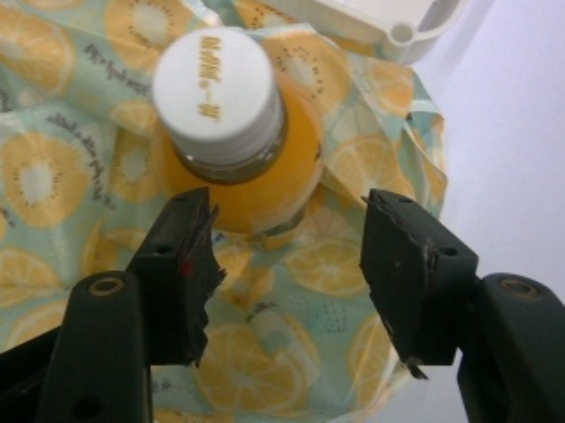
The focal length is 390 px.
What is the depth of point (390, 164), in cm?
18.5
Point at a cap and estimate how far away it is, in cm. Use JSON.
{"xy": [217, 103], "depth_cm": 9.0}
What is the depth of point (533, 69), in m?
0.254
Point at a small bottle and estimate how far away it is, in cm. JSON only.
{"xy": [237, 144], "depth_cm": 9.4}
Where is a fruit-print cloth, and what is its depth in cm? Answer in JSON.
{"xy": [27, 198], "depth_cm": 19.6}
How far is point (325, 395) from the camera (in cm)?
15.2
